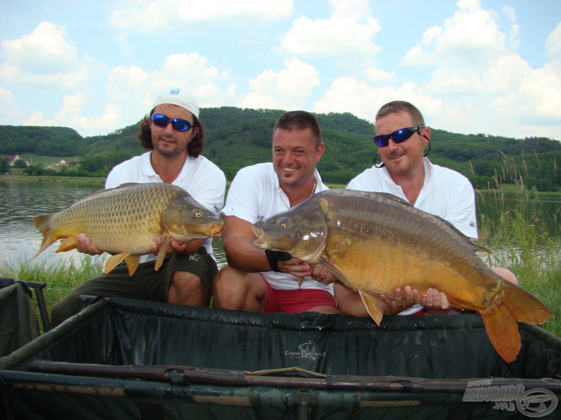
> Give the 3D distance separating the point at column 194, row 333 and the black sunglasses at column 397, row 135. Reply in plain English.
Around 80 centimeters, point to point.
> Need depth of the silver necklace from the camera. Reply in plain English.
Roughly 155 centimeters.
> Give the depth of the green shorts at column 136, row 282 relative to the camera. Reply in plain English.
Depth: 151 centimeters.
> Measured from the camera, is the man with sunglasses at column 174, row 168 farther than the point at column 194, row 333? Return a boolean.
true
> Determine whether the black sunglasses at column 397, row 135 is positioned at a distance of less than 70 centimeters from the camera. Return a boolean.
false
